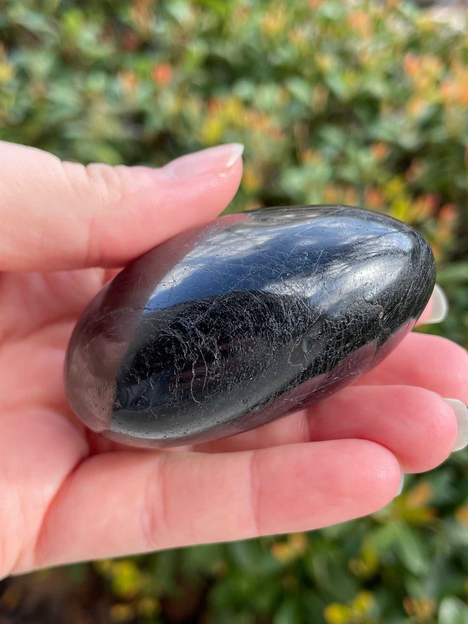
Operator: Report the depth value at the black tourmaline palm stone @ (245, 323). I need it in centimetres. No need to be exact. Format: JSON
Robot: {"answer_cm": 13}
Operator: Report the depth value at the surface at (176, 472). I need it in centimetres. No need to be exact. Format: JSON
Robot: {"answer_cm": 14}
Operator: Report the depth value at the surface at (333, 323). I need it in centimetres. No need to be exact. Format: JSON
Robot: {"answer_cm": 13}
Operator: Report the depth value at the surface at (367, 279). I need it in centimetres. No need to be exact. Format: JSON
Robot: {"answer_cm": 13}
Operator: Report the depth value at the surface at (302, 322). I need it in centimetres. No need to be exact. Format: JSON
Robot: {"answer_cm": 13}
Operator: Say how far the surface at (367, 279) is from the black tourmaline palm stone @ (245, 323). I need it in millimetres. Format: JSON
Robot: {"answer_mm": 24}
